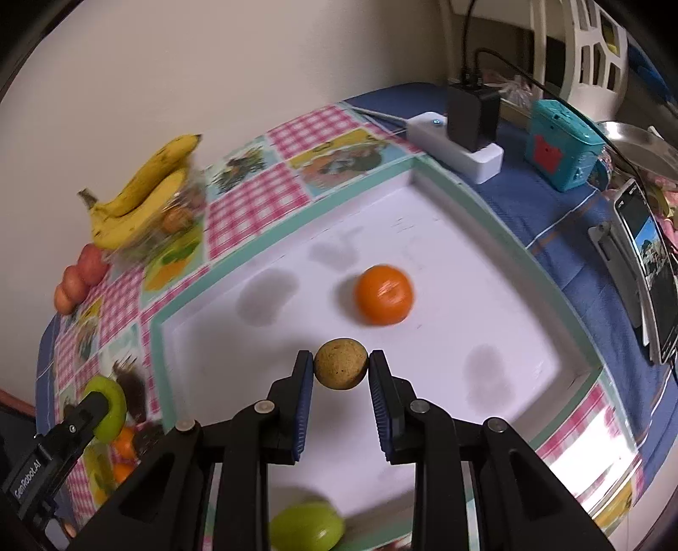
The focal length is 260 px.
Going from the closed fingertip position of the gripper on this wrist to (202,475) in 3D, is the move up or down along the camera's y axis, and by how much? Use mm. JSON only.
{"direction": "down", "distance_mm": 18}

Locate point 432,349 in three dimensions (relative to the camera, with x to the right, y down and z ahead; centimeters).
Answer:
(6.3, 3.8, 16.1)

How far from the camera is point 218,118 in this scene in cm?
31.8

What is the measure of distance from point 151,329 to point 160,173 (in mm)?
212

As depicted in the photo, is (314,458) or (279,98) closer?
(314,458)

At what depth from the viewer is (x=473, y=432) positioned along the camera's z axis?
0.068 m

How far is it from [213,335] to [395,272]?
16.1 centimetres

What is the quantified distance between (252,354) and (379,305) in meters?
0.107

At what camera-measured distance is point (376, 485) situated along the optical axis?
130 mm

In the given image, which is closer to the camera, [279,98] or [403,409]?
[403,409]

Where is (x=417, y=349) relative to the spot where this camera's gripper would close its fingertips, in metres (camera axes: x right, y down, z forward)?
(0.052, 0.002, 0.034)

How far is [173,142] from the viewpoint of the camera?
0.244m

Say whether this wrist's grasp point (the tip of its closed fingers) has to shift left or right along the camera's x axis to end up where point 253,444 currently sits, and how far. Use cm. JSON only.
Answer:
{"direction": "left", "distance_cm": 2.5}

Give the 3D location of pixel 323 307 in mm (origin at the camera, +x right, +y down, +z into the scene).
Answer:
(-10, 12, 193)

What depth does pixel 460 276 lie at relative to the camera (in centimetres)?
17.7

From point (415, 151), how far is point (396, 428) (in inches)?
10.54

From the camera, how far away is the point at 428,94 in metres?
0.335

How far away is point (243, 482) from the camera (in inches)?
1.87

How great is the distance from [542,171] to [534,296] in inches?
6.78

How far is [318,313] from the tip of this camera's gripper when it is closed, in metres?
0.068

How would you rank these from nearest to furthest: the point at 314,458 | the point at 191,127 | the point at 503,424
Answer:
the point at 503,424 → the point at 314,458 → the point at 191,127

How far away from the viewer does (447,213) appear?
0.201m

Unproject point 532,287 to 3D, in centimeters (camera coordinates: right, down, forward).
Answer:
(13.9, -0.3, 14.7)

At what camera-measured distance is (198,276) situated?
0.242 meters

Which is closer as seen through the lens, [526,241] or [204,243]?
[526,241]

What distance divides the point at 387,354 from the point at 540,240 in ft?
0.539

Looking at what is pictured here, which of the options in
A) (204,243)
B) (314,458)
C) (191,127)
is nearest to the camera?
(314,458)
